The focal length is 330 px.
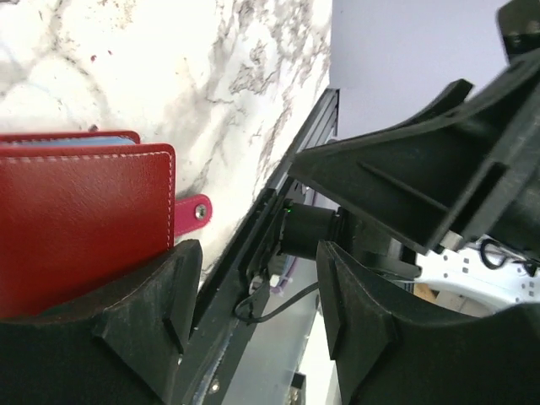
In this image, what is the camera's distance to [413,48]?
1.660ft

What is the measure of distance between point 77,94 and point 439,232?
165 mm

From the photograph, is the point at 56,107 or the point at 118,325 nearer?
the point at 118,325

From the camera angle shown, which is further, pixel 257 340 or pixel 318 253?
pixel 257 340

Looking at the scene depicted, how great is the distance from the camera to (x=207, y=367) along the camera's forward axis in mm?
283

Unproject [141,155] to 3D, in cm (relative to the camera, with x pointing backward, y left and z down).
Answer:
(-11.4, 4.5, -1.8)

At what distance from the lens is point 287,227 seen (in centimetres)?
36.9

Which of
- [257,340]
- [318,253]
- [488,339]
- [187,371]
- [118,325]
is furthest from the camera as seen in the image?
[257,340]

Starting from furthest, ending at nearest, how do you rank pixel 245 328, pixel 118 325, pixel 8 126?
pixel 245 328 → pixel 8 126 → pixel 118 325

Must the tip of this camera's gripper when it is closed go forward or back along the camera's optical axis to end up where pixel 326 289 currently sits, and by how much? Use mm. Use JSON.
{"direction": "back", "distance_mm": 25}

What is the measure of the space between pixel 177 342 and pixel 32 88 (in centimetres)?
9.6

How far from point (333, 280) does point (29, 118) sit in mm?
113

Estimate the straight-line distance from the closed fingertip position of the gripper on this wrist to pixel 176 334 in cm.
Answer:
5.3

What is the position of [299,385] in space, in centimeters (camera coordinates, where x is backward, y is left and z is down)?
(-70.4, -5.8, 38.2)

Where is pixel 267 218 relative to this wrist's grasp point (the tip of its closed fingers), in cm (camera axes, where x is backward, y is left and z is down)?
(-20.2, -0.1, -0.6)

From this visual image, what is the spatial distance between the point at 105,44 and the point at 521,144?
179 millimetres

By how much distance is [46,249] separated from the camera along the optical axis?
9.5 centimetres

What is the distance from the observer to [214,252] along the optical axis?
257 millimetres

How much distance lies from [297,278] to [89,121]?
48.2cm

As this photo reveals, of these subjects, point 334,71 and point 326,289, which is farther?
point 334,71

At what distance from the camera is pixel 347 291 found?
9.2 cm

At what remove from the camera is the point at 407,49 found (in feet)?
1.673

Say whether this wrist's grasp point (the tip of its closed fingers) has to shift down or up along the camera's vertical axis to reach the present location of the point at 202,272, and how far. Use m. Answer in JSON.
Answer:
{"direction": "down", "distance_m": 0.029}

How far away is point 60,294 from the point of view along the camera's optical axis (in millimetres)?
100

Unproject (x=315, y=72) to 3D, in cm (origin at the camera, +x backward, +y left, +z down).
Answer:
(-45.0, -5.9, -18.3)

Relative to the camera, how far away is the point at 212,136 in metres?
0.221

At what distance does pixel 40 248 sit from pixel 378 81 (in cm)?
56.8
